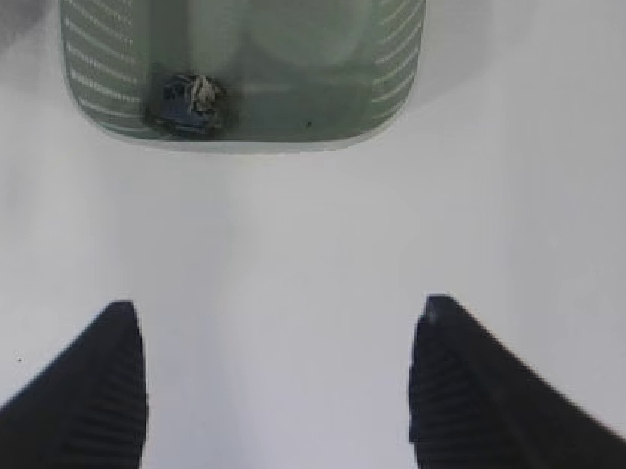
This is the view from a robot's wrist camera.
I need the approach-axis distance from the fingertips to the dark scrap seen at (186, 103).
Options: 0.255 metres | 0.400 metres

0.255 metres

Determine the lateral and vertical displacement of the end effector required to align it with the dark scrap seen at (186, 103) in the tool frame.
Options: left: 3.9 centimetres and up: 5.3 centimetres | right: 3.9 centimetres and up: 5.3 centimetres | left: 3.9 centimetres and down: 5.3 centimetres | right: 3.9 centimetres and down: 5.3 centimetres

left: 3.9 centimetres and down: 5.3 centimetres

